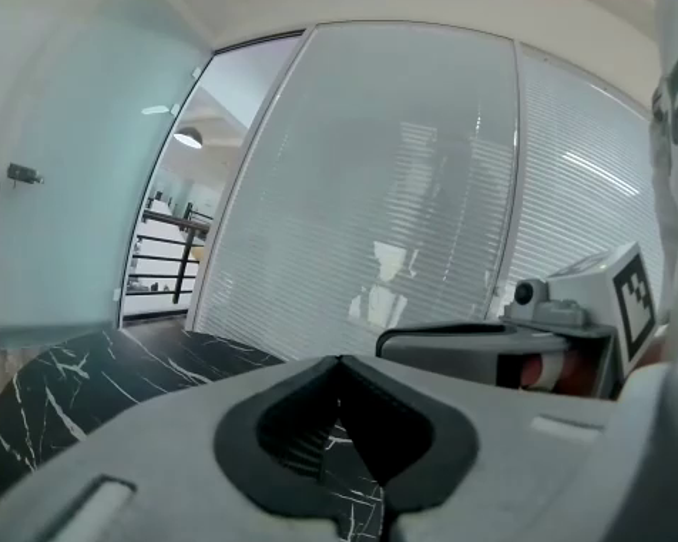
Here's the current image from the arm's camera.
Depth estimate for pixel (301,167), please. 31.3 inches
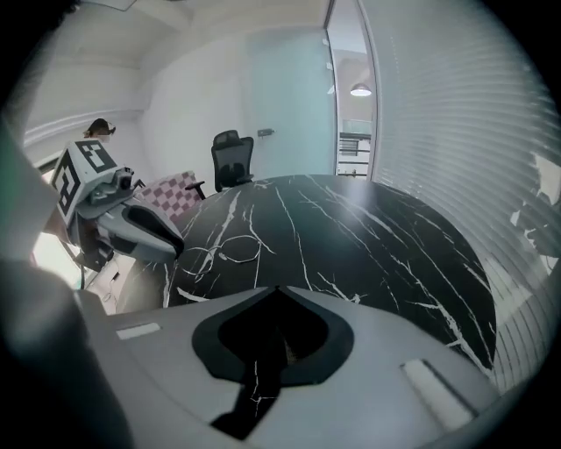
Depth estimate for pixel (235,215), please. 13.1 inches
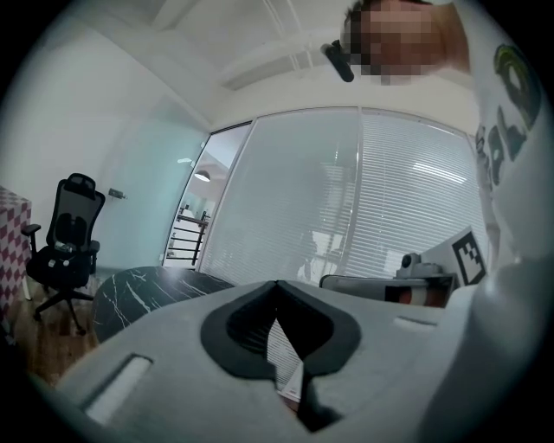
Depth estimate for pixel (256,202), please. 39.9 inches
